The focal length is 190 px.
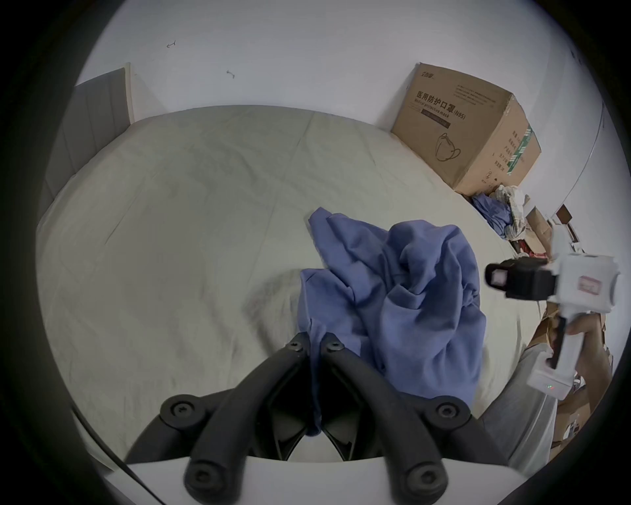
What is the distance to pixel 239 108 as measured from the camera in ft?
2.026

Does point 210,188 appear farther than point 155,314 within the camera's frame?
Yes

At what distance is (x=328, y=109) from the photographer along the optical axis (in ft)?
2.614

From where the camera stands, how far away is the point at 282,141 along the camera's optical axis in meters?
0.427

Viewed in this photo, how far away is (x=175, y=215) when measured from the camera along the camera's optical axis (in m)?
0.221

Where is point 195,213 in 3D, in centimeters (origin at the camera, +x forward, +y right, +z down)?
(23.2, -17.6, -5.8)

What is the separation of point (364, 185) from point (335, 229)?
180 millimetres

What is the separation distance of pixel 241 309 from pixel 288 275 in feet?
0.218

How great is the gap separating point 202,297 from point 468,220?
66.9 cm

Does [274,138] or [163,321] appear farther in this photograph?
[274,138]

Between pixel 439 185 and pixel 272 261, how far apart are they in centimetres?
63.6

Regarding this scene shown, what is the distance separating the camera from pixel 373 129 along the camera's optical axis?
30.45 inches

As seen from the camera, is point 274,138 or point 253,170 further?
point 274,138

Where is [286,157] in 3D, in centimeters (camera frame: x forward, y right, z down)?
(37.3, -6.5, -20.9)

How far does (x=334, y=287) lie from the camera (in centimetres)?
19.7

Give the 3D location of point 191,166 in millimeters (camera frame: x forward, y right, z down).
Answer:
(297, -252, -177)

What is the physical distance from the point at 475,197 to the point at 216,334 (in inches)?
37.14

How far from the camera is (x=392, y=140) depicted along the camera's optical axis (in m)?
0.738

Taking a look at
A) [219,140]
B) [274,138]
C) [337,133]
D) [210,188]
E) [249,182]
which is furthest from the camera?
[337,133]

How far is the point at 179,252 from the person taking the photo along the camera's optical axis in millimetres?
192

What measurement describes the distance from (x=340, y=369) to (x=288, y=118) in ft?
2.551

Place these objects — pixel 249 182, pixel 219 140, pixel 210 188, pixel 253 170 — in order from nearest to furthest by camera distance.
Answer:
pixel 210 188, pixel 249 182, pixel 253 170, pixel 219 140

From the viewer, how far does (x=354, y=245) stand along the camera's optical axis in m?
0.240
